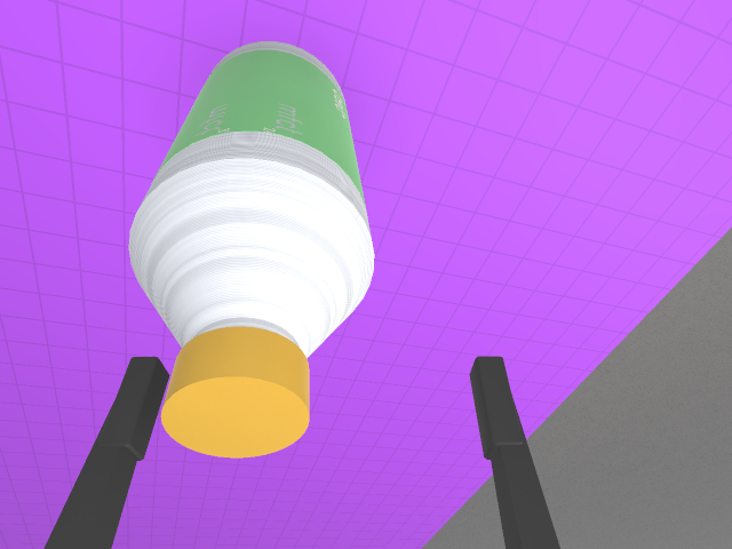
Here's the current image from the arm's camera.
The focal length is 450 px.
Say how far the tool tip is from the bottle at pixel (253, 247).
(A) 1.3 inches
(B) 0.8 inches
(A) 1.3 inches
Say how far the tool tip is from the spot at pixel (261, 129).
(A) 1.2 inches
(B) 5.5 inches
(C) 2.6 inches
(C) 2.6 inches
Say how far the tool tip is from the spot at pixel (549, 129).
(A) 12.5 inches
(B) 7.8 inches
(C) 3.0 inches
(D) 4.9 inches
(B) 7.8 inches
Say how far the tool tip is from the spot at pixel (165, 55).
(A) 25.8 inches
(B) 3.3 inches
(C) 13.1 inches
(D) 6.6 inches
(D) 6.6 inches
